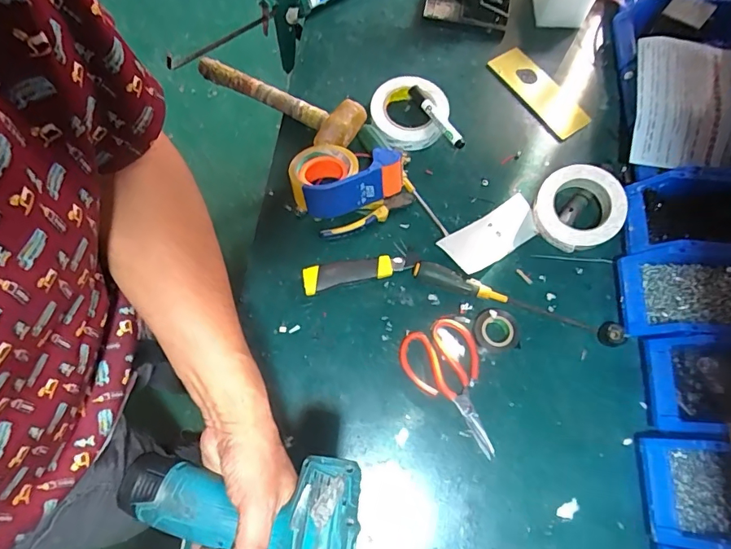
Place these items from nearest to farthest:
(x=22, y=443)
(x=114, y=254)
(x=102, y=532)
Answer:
1. (x=22, y=443)
2. (x=114, y=254)
3. (x=102, y=532)

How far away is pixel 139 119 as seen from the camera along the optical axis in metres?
0.313

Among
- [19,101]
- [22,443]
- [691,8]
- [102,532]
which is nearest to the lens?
[19,101]

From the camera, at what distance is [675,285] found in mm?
626

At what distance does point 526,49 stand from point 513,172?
0.746 feet

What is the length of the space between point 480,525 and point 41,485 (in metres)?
0.464

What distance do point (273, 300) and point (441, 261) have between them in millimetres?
243

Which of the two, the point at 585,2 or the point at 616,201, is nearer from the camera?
the point at 616,201

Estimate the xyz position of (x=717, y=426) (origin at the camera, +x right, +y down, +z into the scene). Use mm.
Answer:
(398, 172, 529)

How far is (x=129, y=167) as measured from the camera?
1.102ft

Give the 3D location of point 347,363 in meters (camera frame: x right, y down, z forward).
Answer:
(-0.023, 0.119, 0.626)

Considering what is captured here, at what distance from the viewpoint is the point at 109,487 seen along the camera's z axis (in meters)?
0.596

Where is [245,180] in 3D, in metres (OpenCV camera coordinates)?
(-0.376, -0.294, 1.462)

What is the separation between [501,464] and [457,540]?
10.4 cm

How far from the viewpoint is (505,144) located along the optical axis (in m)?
0.752

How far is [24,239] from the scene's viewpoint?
0.727ft

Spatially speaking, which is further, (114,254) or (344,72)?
(344,72)

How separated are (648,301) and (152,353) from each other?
2.054 ft

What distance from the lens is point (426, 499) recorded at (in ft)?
1.894

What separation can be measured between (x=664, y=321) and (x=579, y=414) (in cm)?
16.6

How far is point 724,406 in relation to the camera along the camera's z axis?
58.7 cm

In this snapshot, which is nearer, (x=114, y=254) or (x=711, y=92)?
(x=114, y=254)

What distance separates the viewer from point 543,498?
0.574m
